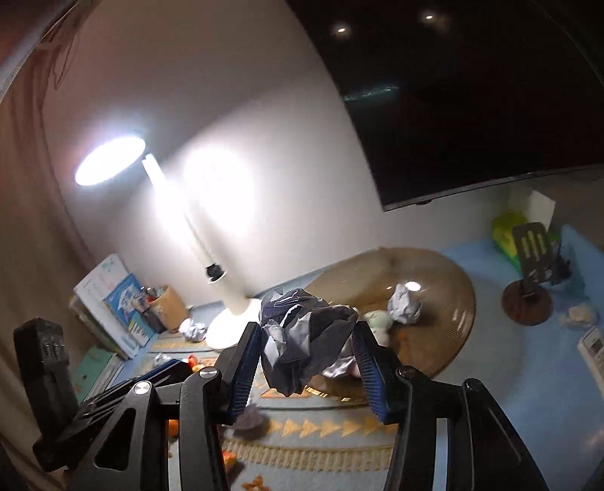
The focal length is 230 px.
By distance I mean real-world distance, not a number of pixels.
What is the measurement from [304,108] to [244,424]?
1.636ft

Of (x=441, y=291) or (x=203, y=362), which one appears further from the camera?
(x=203, y=362)

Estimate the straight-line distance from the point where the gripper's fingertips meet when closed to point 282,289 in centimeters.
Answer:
41.8

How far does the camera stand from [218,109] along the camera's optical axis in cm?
35.1

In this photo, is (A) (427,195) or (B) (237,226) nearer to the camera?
(A) (427,195)

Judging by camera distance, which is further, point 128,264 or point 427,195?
point 128,264

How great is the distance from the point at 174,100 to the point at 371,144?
1.381 ft

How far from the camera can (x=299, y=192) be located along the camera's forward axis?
16.65 inches

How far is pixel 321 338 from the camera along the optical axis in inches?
4.24

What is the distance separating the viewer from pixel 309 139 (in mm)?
366

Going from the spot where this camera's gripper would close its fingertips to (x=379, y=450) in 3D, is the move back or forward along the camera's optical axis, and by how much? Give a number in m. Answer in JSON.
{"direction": "forward", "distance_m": 0.057}

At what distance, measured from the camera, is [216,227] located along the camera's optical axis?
0.495m

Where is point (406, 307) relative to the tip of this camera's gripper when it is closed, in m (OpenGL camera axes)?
(0.137, -0.017, -0.163)

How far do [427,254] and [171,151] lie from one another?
545 mm

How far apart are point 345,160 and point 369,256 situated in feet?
0.571

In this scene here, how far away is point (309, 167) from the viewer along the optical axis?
394 mm

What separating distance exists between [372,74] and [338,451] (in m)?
0.452

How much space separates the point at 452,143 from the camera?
227 mm

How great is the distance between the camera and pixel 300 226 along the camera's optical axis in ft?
1.508

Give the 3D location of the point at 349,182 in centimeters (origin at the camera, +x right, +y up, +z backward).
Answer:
(8.1, 15.4, -39.5)

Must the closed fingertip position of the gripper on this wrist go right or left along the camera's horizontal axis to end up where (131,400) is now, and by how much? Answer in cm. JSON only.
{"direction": "left", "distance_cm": 6.1}

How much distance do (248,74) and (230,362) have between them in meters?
0.457

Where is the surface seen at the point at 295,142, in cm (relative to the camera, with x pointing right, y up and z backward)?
(-1.7, 22.4, -37.2)

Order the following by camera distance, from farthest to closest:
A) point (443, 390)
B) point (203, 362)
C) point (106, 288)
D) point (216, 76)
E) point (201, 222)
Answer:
point (106, 288) > point (201, 222) > point (203, 362) > point (216, 76) > point (443, 390)

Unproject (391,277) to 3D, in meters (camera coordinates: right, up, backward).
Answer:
(0.147, -0.015, -0.378)

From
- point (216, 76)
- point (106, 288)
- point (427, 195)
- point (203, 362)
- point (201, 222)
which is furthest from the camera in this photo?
point (106, 288)

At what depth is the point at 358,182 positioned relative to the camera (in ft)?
1.285
